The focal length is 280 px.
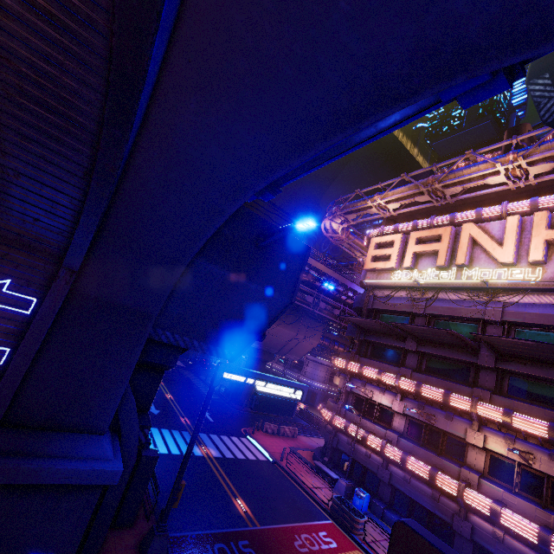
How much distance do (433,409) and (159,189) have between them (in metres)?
21.3

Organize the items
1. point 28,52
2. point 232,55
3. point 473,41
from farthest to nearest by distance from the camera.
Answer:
1. point 28,52
2. point 232,55
3. point 473,41

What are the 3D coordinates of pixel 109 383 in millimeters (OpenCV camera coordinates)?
(-5206, 3296, 8609)

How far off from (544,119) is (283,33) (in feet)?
23.6

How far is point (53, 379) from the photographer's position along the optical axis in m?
7.86

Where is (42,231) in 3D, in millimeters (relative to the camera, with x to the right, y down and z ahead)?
(-6109, -1186, 7227)

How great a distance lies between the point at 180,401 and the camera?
98.2ft

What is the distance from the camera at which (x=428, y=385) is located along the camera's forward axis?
1911 cm

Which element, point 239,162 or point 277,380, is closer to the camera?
point 239,162

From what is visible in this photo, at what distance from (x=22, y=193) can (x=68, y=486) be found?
7855mm

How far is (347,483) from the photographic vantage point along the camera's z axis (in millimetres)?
20234

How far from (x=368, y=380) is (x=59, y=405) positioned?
21761mm

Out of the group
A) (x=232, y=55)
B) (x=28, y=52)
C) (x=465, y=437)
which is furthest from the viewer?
(x=465, y=437)

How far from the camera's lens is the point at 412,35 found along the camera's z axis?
258cm

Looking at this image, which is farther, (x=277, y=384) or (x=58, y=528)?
(x=277, y=384)

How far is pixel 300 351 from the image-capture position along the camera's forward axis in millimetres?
40000

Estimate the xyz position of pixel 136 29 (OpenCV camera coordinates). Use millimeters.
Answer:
(-1369, -2405, 2695)

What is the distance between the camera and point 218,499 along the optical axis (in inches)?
606

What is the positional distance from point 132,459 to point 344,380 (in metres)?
18.9

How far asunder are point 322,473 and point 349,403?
5.94m

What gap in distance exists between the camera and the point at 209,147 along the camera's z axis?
17.6 ft

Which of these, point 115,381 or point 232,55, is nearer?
point 232,55

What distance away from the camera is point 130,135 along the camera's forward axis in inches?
174
